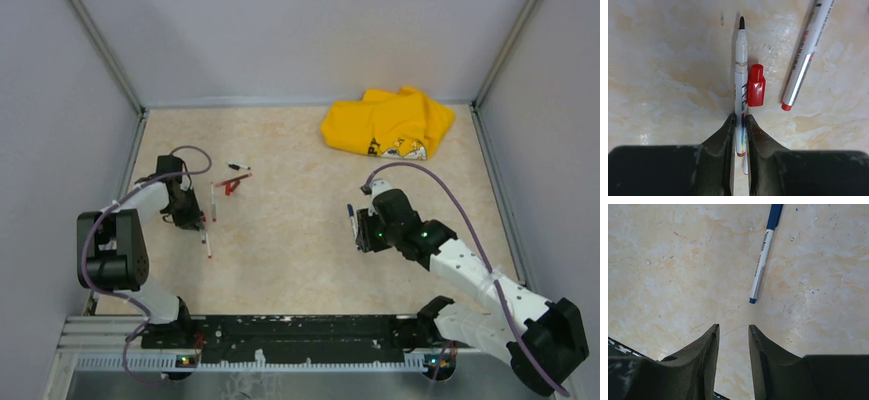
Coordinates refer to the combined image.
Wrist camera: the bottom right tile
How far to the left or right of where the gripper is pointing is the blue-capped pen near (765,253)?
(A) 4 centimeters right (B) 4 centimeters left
A
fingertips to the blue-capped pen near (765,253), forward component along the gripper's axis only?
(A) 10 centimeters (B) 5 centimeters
A
